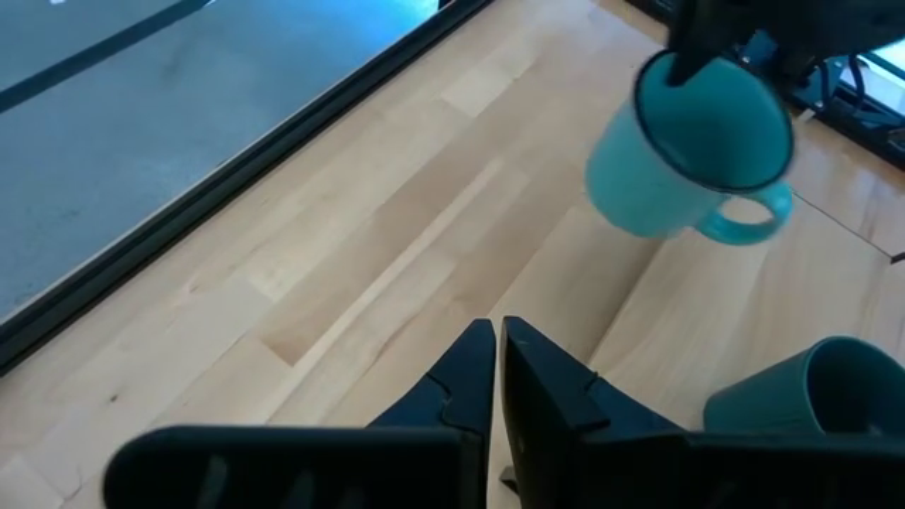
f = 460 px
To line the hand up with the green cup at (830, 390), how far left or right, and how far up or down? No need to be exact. Roughly 23 centimeters to the right and 13 centimeters down.
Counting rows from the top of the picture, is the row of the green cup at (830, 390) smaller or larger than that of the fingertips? The row number is larger for the green cup at (830, 390).
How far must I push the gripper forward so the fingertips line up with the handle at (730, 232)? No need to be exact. Still 21 centimeters.
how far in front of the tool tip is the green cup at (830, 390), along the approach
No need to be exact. Roughly 15 centimeters ahead of the tips.
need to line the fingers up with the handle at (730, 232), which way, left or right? Right.
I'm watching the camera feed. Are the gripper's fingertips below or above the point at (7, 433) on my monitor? In the shot, the gripper's fingertips are above the point at (7, 433).
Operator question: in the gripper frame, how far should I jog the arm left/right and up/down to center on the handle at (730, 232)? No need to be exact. The sideways and vertical offset from the gripper's axis to the handle at (730, 232) is 18 centimeters to the right and 4 centimeters down.
